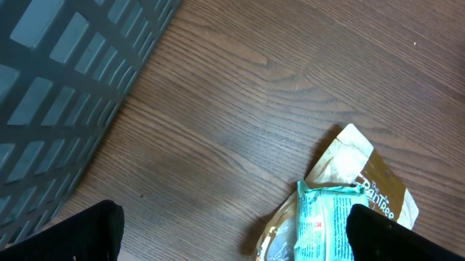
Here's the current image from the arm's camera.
left or right the teal packet near (x=325, y=203): Right
the teal packet near (x=325, y=203) distance along gripper axis: 12.0 centimetres
